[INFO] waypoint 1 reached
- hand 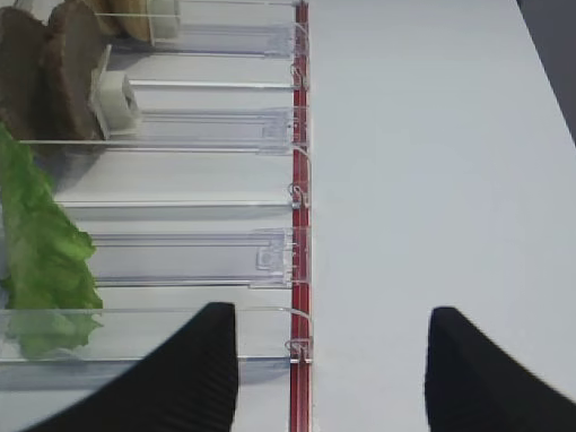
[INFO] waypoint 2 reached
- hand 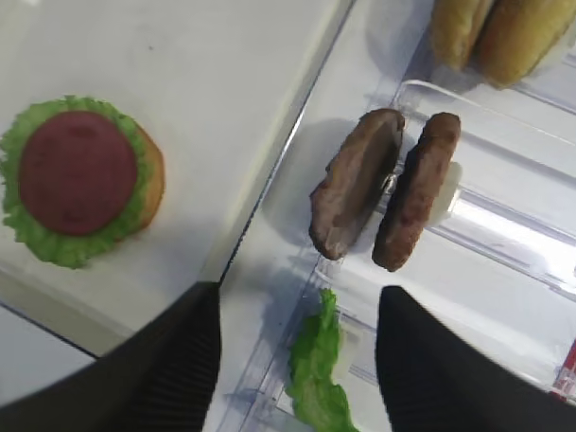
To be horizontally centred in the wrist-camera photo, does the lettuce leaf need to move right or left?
Right

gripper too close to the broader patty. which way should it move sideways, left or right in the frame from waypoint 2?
Right

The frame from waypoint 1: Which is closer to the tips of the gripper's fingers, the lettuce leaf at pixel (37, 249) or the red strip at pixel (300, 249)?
The lettuce leaf

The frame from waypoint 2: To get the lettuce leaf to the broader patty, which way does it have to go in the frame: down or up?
Up

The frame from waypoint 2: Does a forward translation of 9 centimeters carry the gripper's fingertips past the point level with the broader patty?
No

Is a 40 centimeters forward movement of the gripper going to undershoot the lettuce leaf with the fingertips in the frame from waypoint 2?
No

